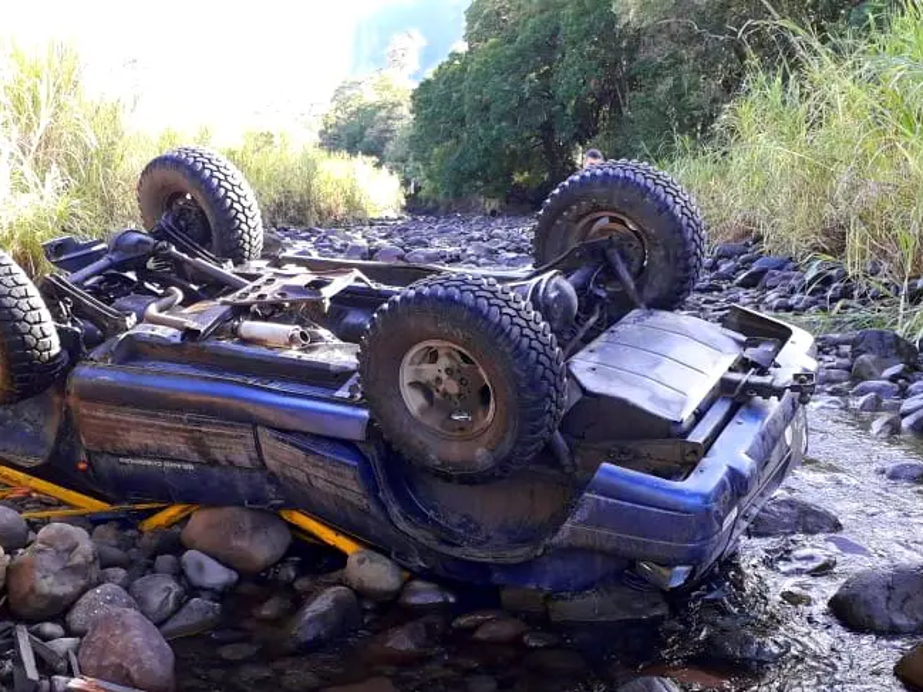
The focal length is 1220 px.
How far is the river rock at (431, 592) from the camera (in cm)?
419.1
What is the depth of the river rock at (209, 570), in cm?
438.3
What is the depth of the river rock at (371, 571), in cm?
420.7
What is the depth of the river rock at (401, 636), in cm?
388.9
